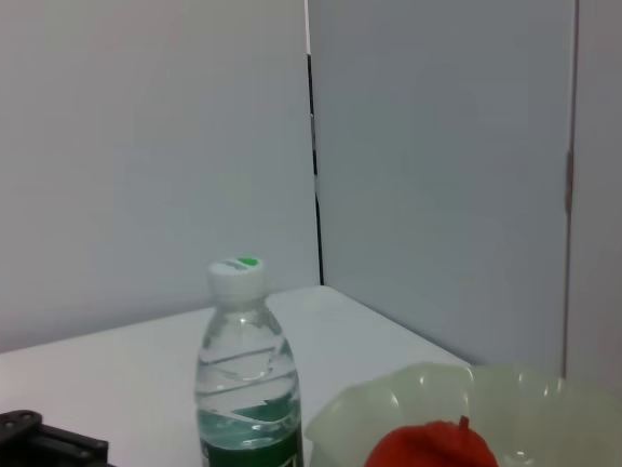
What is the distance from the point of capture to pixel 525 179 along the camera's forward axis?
1.728ft

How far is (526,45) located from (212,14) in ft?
1.273

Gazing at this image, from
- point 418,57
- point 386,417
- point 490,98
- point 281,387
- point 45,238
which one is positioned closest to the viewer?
point 281,387

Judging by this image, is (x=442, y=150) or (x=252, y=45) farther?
(x=252, y=45)

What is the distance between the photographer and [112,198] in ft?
2.475

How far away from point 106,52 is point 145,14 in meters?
0.060

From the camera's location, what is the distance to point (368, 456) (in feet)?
1.323

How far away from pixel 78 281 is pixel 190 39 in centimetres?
30.4

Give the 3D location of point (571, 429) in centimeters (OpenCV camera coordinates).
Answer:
(17.5, 13.1, 43.9)

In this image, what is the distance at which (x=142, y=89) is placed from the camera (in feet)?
2.428

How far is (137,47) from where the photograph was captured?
72.9 centimetres

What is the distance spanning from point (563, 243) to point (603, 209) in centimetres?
4.7

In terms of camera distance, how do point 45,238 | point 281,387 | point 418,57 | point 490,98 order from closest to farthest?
point 281,387
point 490,98
point 418,57
point 45,238

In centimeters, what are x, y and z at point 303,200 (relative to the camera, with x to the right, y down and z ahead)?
(-0.9, -4.3, 84.3)

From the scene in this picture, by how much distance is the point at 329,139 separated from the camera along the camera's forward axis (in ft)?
2.616

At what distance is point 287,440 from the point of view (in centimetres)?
36.5

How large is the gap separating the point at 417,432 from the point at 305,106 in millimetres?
514

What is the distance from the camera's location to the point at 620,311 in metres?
0.468

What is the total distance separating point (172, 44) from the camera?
2.436 ft

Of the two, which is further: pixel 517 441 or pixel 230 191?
pixel 230 191

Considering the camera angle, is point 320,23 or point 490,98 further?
point 320,23

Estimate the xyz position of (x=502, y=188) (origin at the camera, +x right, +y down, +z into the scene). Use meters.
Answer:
(0.162, -0.038, 0.551)

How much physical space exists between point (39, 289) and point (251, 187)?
0.267m
